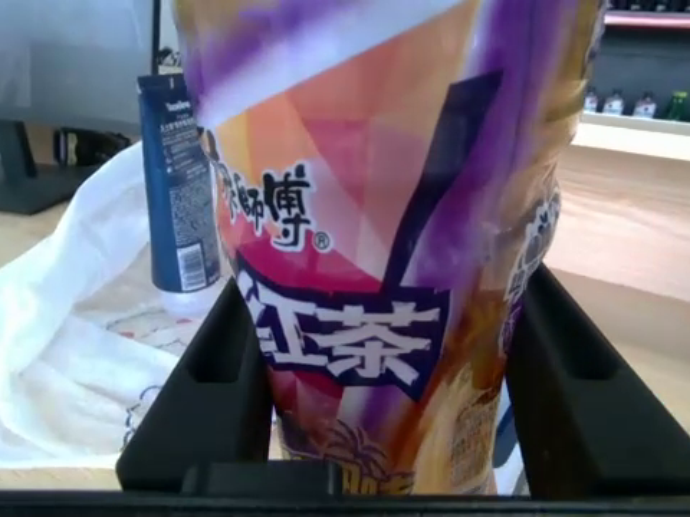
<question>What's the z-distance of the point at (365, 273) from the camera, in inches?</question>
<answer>Around 2.7in</answer>
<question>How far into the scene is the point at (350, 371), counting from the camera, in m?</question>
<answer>Around 0.079m</answer>
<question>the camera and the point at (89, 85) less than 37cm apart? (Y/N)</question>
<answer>N</answer>
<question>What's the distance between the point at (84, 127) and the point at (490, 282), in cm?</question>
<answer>Around 70.3cm</answer>
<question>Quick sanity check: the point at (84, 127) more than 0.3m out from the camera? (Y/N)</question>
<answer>Y</answer>
